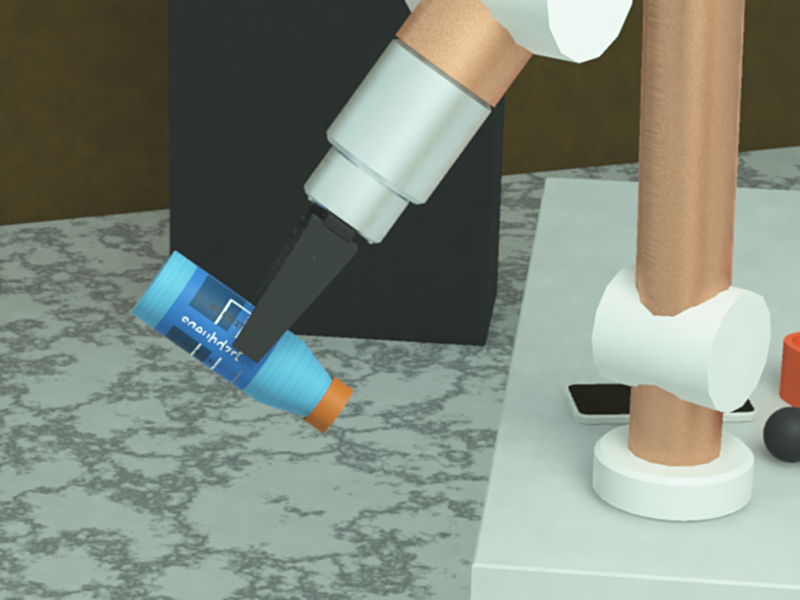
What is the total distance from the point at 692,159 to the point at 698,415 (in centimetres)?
19.4

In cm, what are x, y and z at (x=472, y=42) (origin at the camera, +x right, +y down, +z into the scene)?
(3.9, -13.9, 136.0)

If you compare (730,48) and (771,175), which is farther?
(771,175)

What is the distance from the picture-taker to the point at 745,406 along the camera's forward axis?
2.005 m

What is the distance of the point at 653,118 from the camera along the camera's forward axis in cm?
174.0

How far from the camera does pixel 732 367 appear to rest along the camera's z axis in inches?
70.52

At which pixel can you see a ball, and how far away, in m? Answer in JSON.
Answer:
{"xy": [783, 434], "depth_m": 1.898}

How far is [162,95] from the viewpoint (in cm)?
518.6

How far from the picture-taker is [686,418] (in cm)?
180.7

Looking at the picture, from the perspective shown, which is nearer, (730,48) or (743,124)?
(730,48)

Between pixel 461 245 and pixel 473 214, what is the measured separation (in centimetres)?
6.2

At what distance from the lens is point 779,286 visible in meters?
2.308

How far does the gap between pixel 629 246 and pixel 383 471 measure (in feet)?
5.414

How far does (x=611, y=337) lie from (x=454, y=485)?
2.173 metres

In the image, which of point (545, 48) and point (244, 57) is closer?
point (545, 48)

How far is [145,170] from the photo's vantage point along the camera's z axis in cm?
522.5

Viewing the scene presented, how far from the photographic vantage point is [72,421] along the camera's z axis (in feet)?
13.685

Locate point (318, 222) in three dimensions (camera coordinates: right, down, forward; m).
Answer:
(-0.044, -0.042, 1.358)
